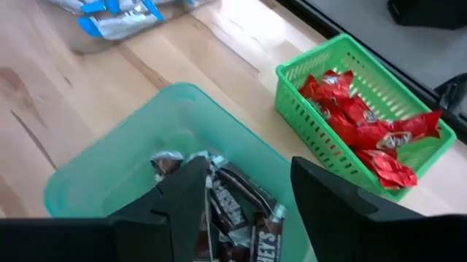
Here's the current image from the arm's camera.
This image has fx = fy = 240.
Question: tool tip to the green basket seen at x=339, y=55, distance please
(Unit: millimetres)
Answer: 226 millimetres.

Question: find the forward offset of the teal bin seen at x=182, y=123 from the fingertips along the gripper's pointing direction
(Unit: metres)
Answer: 0.131 metres.

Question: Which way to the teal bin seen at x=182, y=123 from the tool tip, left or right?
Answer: Left.

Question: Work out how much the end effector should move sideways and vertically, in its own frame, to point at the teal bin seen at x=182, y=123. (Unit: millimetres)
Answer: 61 millimetres to the left, 22 millimetres down.

